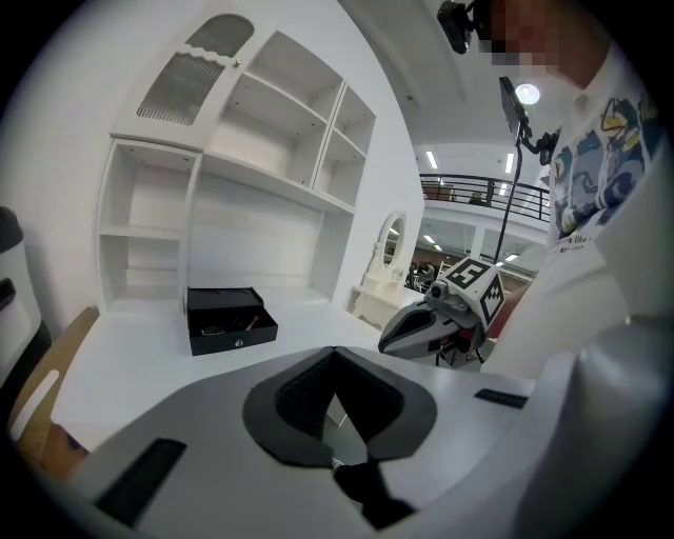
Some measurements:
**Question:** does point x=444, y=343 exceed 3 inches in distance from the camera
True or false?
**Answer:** True

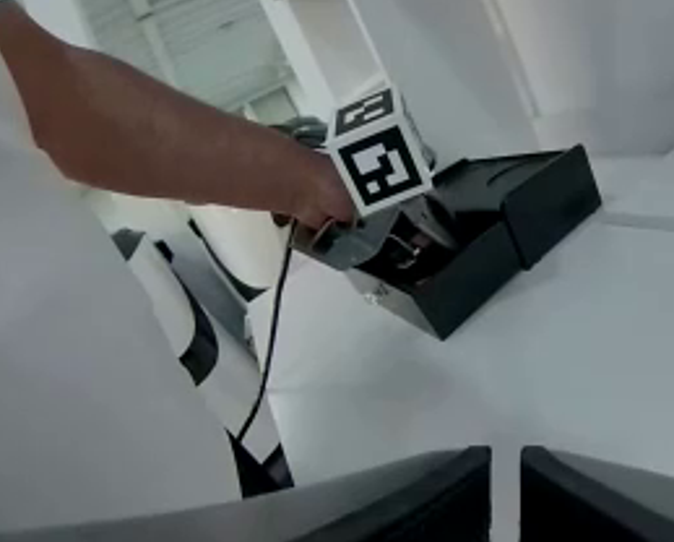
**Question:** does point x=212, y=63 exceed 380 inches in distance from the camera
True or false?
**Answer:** False

